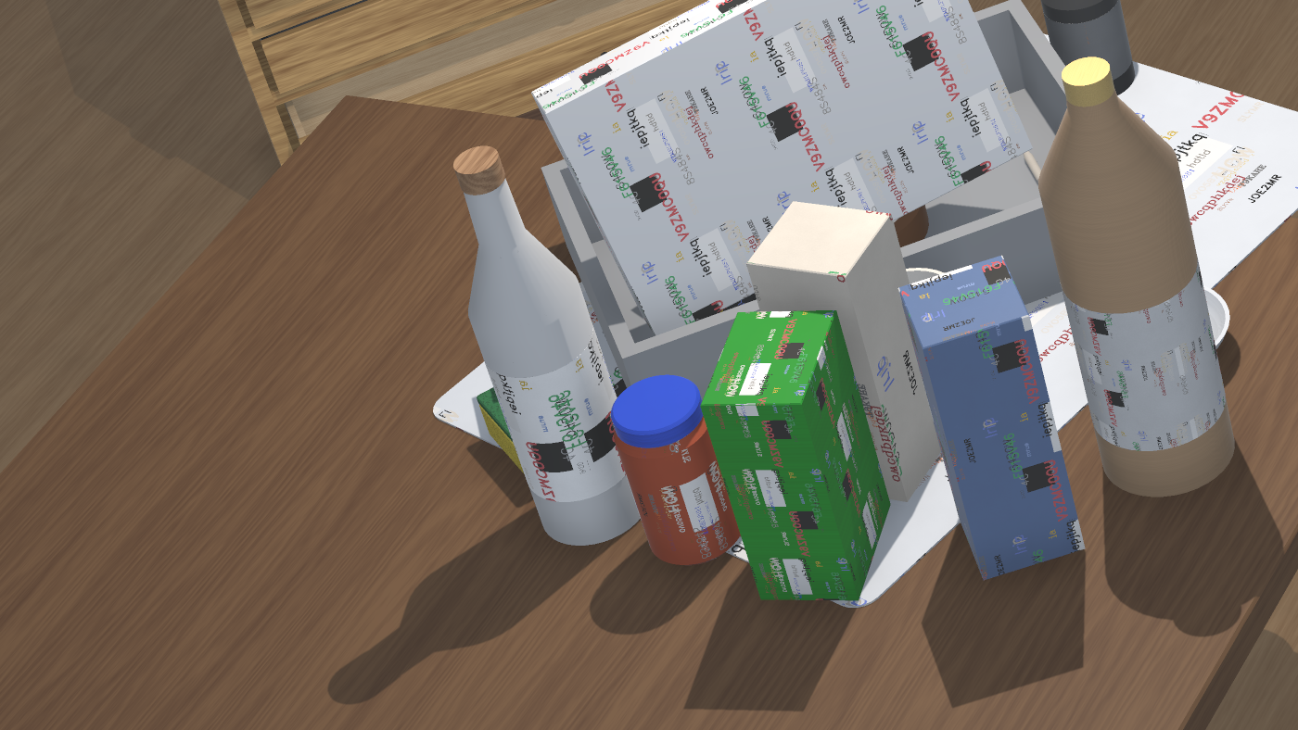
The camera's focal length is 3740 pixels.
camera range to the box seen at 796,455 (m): 2.4
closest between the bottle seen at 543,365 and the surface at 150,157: bottle seen at 543,365
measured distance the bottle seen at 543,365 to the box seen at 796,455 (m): 0.2
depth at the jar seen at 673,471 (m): 2.4
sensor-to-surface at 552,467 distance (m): 2.5
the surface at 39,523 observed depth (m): 2.7
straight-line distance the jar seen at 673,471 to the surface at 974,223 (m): 0.3
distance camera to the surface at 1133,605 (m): 2.4
